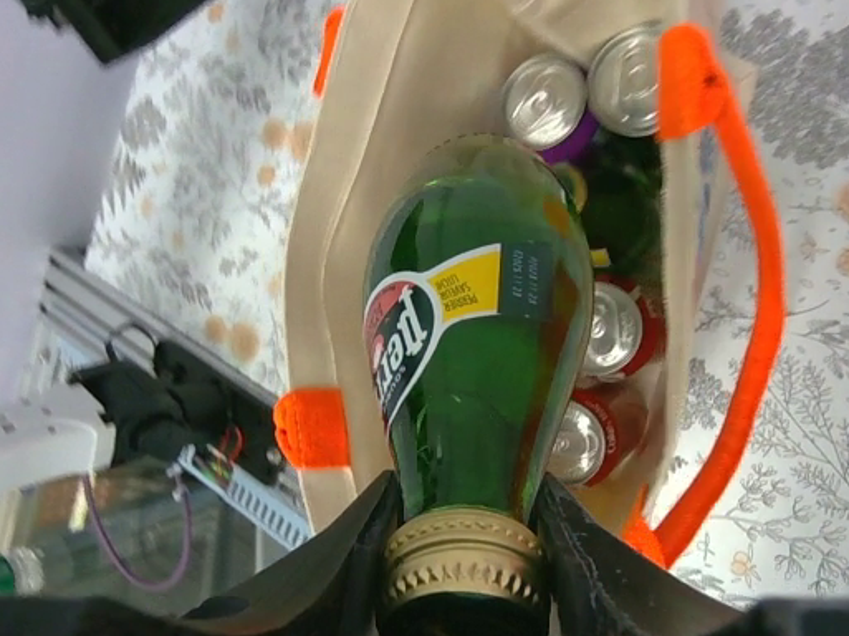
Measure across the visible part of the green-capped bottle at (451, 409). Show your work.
Physical span: about 3.8 cm
Edge pixels: (381, 406), (562, 414)
Apparent span = sqrt((562 - 381)^2 + (414 - 406)^2) = 181 px
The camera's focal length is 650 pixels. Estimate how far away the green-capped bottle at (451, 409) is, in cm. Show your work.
Depth = focal length * physical span / apparent span = 650 * 3.8 / 181 = 13.6 cm
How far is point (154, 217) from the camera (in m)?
0.687
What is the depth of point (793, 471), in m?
0.453
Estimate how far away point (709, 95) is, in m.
0.225
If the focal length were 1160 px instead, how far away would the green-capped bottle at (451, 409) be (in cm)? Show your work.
Depth = focal length * physical span / apparent span = 1160 * 3.8 / 181 = 24.4 cm
